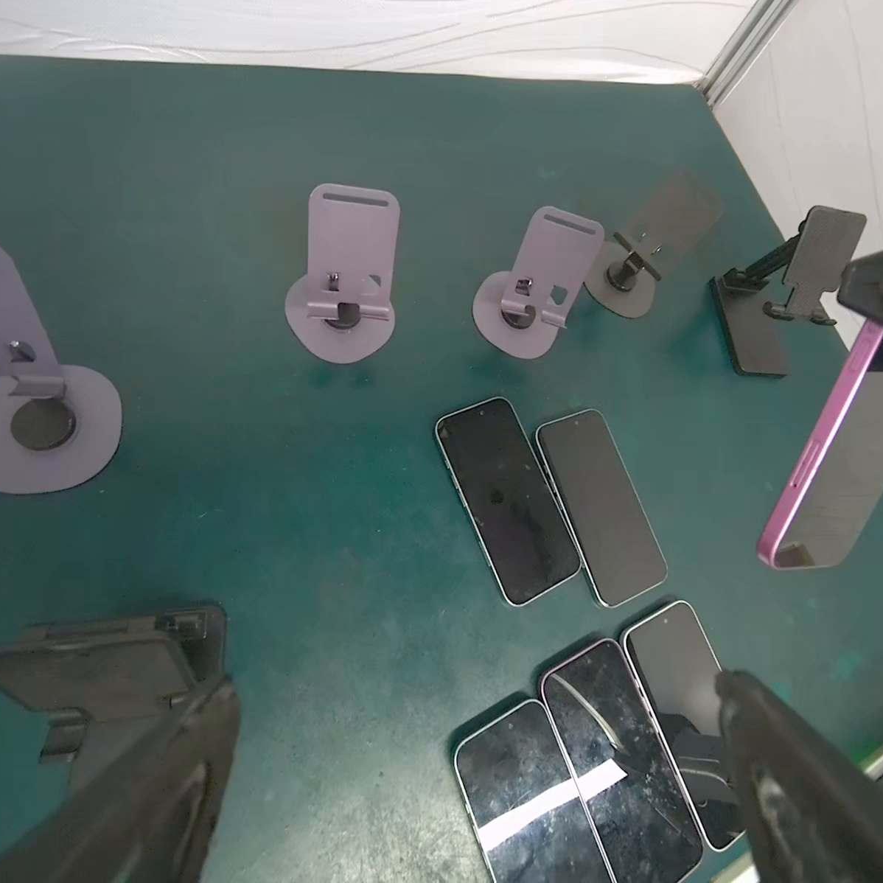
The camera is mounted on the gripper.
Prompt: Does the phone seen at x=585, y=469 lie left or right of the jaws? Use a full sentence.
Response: In this image, the phone seen at x=585, y=469 sits on the gripper's right.

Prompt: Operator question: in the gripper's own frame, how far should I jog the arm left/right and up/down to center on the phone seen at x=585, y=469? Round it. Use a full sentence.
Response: To center the phone seen at x=585, y=469 on the tool axis, the gripper moves 10 centimeters right and 14 centimeters down.

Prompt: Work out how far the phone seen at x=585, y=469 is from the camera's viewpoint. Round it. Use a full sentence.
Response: The distance from the camera to the phone seen at x=585, y=469 is 42 centimeters.

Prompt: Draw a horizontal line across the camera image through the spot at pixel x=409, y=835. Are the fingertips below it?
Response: No.

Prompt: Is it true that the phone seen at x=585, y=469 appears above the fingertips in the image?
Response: Yes.

